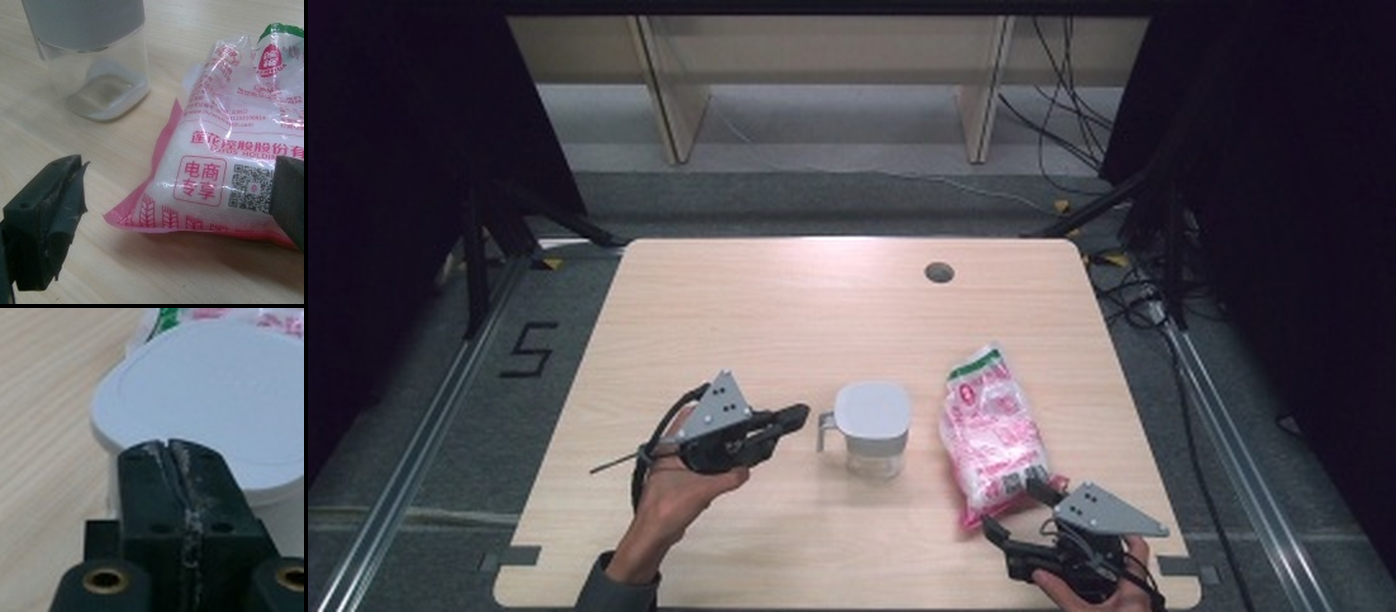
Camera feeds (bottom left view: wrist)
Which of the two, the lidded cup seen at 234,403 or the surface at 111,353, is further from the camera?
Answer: The surface at 111,353.
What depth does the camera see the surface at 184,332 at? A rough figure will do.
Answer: ~204 millimeters.
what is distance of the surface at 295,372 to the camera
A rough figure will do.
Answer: ~188 millimeters.
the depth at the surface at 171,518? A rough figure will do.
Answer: ~89 millimeters.
